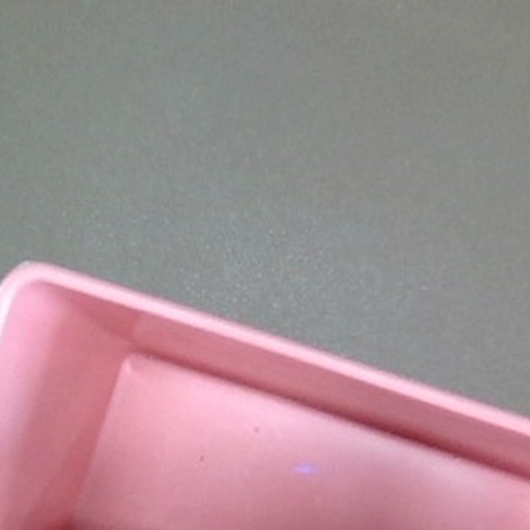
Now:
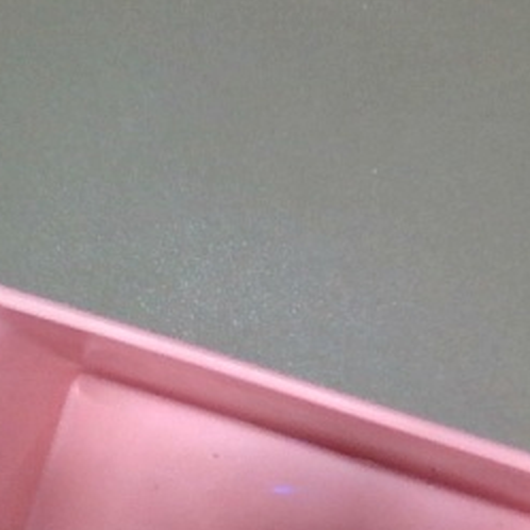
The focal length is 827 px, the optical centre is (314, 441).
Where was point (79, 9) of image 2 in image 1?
[130, 12]
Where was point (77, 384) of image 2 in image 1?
[128, 361]
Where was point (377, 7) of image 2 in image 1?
[410, 8]
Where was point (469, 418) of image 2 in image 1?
[493, 396]
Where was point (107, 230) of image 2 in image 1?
[156, 220]
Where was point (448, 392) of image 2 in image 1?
[473, 372]
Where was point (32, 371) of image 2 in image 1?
[91, 350]
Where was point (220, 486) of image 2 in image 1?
[260, 458]
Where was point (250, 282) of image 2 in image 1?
[289, 268]
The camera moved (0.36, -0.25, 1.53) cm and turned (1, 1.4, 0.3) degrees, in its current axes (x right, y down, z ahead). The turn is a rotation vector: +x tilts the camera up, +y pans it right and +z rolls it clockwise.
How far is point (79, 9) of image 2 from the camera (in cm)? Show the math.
Match in image 1: (130, 12)
Lens distortion: too large to triangulate
Estimated depth ≈ 21.1 cm
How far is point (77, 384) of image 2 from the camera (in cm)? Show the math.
Match in image 1: (128, 361)
Lens distortion: small
With the camera's turn undone = (128, 361) rotated by (-1, -1.4, -0.3) degrees = (107, 376)
Parallax in x = 107 - 77 = 30 px
Pixels from centre = 107 - 314 = -207 px
Depth = (focal length × move right - pixels from centre × move ahead) / parallax = (827 × 0.36 - (-207) × 1.53) / 30 = (297.72 - (-316.71)) / 30 = 614.43 / 30 = 20.5 cm
